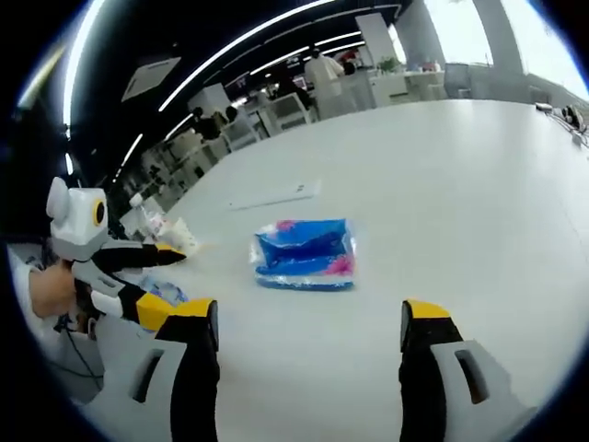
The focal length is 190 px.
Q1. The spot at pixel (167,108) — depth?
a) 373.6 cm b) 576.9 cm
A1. a

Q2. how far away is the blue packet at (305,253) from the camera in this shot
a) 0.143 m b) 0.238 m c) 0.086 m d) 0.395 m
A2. b

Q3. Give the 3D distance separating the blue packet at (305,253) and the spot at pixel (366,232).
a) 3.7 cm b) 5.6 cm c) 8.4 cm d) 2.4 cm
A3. c

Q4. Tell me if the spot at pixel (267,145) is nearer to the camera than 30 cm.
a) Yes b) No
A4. b

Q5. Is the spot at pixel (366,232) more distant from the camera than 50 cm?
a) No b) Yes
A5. a

